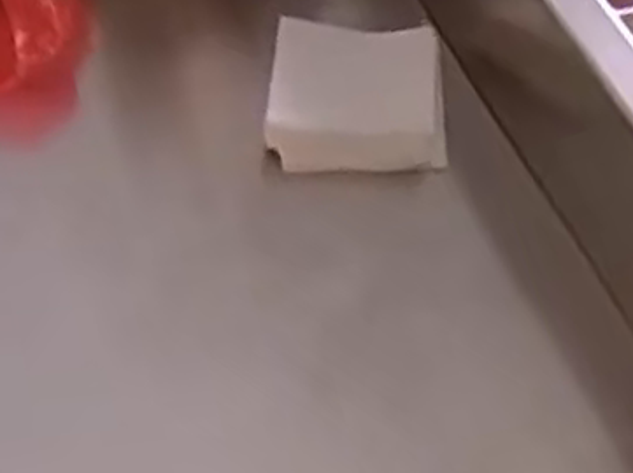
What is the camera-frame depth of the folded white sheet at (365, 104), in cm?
71.2
